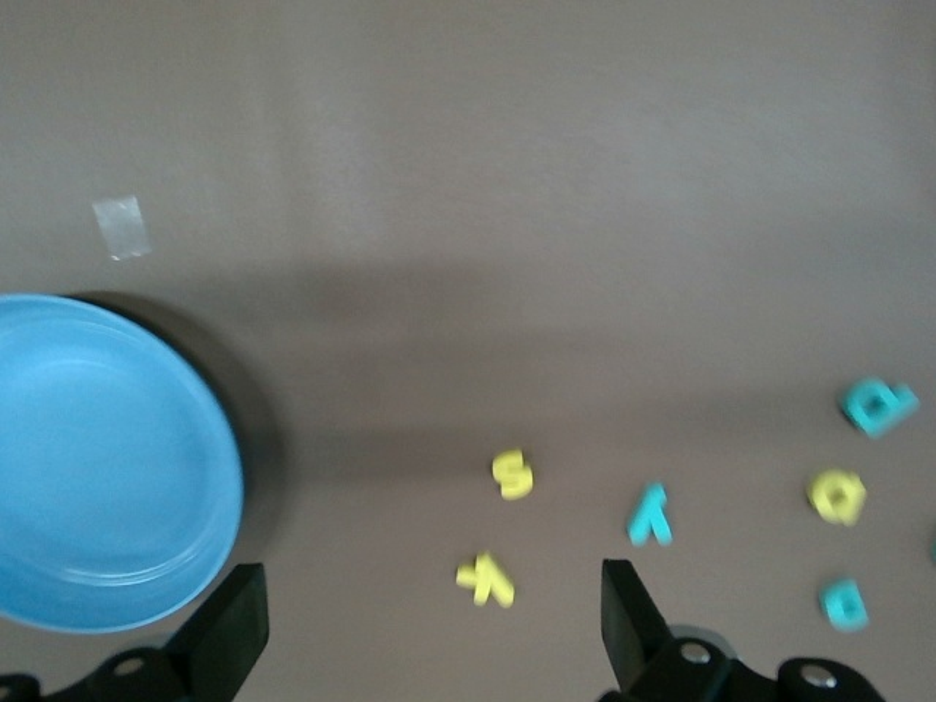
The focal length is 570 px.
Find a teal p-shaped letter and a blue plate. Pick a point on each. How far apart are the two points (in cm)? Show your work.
Teal p-shaped letter: pixel (878, 405), depth ≈ 30.8 cm
Blue plate: pixel (103, 461), depth ≈ 32.5 cm
Gap in the image plane ≈ 43.8 cm
Depth gap = 32.5 − 30.8 = 1.7 cm
Total distance = √(gap in the image plane² + depth gap²) = √(43.8² + 1.7²) = 43.8 cm
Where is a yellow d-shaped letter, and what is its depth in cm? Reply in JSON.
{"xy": [837, 496], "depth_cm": 32.2}
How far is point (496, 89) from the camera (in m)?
0.279
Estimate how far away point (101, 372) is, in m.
0.312
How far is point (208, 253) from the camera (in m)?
0.301
